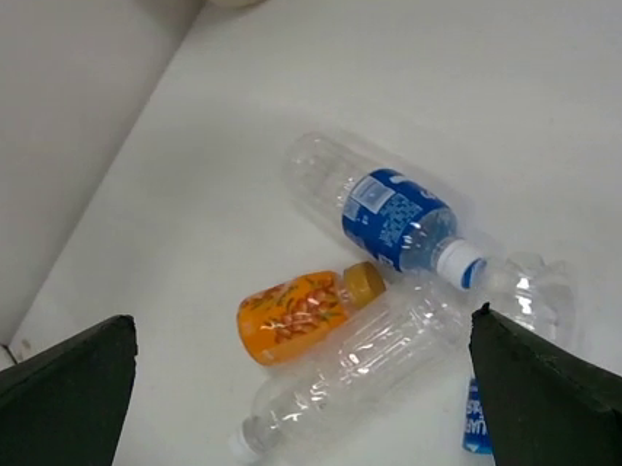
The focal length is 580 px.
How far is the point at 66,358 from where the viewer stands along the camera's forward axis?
4.37 inches

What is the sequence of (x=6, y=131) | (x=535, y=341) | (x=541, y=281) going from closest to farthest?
(x=535, y=341), (x=541, y=281), (x=6, y=131)

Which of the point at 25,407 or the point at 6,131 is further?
the point at 6,131

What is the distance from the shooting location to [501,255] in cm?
41.8

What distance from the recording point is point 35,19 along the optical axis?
2.431ft

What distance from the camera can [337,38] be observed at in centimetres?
63.4

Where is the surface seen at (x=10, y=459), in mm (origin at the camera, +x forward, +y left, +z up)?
(90, 47, -36)

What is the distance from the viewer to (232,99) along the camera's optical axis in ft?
2.334

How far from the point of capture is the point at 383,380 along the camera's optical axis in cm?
43.5

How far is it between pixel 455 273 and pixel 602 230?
0.335 feet

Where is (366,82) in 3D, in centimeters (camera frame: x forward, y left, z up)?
(57.9, -5.5, 15.0)

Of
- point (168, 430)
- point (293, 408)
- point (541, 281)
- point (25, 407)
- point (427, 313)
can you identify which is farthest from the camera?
point (168, 430)

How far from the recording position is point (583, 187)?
0.400 meters

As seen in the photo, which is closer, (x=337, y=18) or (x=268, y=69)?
(x=337, y=18)

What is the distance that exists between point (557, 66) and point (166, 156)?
488mm

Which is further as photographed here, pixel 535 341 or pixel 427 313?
pixel 427 313

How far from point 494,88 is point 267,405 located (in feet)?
1.087

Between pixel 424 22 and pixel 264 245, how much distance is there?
0.268 m

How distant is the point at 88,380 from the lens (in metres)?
0.119

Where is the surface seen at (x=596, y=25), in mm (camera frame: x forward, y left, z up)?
(445, -223, 162)

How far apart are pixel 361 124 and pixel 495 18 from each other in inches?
5.96

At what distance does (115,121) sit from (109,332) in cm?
77.0

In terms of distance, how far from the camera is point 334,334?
44.4cm
